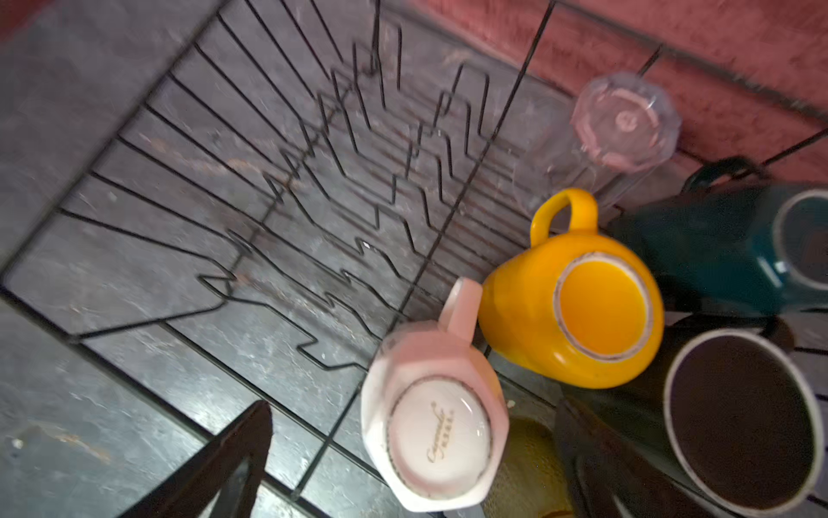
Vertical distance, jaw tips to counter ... 6.8 inches
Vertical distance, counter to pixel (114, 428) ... 0.0 inches
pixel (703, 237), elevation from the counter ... 4.6 inches
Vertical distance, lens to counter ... 10.9 inches
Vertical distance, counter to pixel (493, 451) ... 5.4 inches
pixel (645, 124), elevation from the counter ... 4.5 inches
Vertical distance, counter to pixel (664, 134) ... 4.5 inches
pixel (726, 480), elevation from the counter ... 4.7 inches
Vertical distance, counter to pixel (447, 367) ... 5.4 inches
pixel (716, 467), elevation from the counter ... 4.7 inches
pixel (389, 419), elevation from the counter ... 5.5 inches
